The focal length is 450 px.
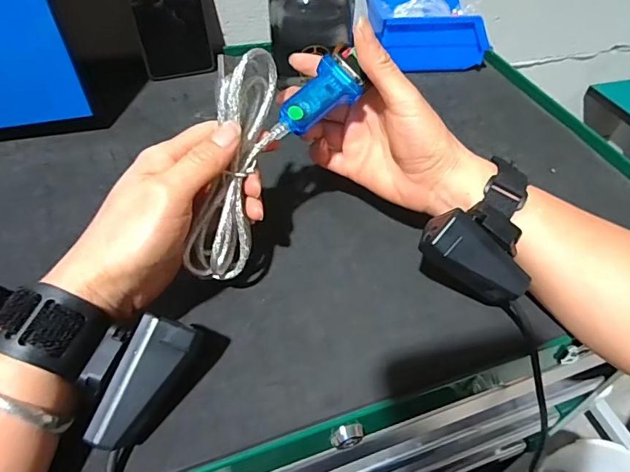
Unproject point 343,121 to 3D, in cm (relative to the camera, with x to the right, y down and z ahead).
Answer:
(2.2, -8.8, 34.5)

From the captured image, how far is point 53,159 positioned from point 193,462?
0.310m

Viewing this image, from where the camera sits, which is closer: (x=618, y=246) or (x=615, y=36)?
(x=618, y=246)

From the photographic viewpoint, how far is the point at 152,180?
0.243 meters

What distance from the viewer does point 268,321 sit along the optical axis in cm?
31.0

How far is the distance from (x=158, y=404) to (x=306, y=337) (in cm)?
9.7

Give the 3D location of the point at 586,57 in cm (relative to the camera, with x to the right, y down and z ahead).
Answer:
(48.9, -32.1, 78.3)

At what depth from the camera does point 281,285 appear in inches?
13.08

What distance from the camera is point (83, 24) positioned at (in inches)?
18.85

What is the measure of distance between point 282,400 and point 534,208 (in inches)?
8.02

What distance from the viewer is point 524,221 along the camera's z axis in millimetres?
289

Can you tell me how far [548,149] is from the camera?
0.452 meters

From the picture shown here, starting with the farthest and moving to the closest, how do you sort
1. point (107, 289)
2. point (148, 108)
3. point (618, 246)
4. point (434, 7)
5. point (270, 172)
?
point (434, 7) → point (148, 108) → point (270, 172) → point (618, 246) → point (107, 289)

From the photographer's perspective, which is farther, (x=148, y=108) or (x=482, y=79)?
(x=482, y=79)

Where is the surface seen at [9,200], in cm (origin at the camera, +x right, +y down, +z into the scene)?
(-25.2, -3.0, 38.7)

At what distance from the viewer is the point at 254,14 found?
1.784 feet

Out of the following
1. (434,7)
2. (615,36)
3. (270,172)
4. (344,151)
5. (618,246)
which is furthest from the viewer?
(615,36)

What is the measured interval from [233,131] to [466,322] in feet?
0.665

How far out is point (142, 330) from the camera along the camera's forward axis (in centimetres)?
24.3

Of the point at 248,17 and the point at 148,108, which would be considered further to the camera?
the point at 248,17

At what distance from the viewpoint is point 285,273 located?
1.113 feet

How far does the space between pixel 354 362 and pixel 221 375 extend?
0.275 feet

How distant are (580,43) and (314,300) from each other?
0.750m
